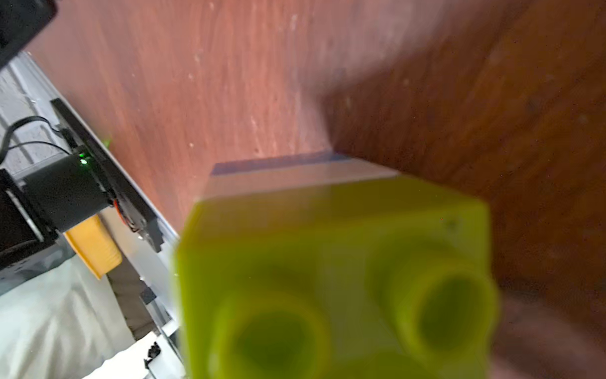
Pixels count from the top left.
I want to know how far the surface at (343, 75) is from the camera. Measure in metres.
0.071
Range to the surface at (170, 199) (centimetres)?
24.2
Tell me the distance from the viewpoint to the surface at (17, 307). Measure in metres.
0.868
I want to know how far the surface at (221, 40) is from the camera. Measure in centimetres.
9.8
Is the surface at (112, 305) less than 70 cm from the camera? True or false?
False.
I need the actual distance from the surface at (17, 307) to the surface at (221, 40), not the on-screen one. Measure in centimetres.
106.2
